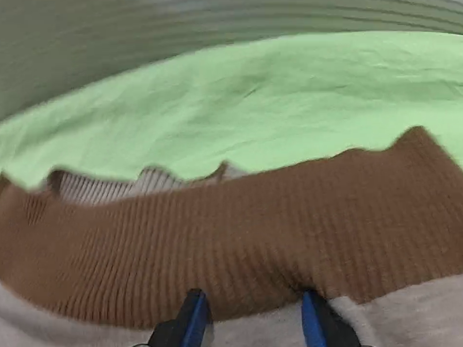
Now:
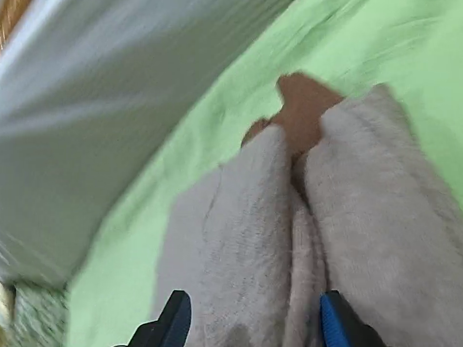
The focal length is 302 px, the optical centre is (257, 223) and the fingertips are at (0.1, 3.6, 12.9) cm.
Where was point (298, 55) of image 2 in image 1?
[413, 95]
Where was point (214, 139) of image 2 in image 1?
[222, 110]
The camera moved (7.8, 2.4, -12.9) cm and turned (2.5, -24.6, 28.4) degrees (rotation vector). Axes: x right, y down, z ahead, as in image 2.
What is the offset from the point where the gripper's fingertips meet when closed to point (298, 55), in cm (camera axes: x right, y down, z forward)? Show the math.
In image 1: (413, 95)
Lens distortion: noticeable, but triangulation still works here
Without the rotation = (413, 95) rotated by (-2.5, 24.6, -28.4) degrees = (503, -43)
Disparity in x = 503 − 298 = 205 px
Pixels from centre = 503 − 257 = 246 px
Depth = (focal length × move right − pixels from centre × move ahead) / disparity = (302 × 7.8 − 246 × (-12.9)) / 205 = (2355.6 − (-3173.4)) / 205 = 5529 / 205 = 27.0 cm
Right of the camera ≈ 4.2 cm
Down from the camera ≈ -17.0 cm
Offset = (right, down, depth) − fingertips = (4.2, -17.0, 27.0) − (0.1, 3.6, 12.9) = (4.1, -20.6, 14.1) cm
Between the fingers? no
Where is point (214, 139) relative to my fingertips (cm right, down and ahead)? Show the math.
In image 1: (222, 110)
Lens distortion: small
Without the rotation = (222, 110) rotated by (-2.5, 24.6, -28.4) degrees = (302, 122)
Disparity in x = 302 − 214 = 88 px
Pixels from centre = 302 − 257 = 45 px
Depth = (focal length × move right − pixels from centre × move ahead) / disparity = (302 × 7.8 − 45 × (-12.9)) / 88 = (2355.6 − (-580.5)) / 88 = 2936.1 / 88 = 33.4 cm
Right of the camera ≈ -4.9 cm
Down from the camera ≈ -9.6 cm
Offset = (right, down, depth) − fingertips = (-4.9, -9.6, 33.4) − (0.1, 3.6, 12.9) = (-5.0, -13.2, 20.5) cm
Between the fingers? no
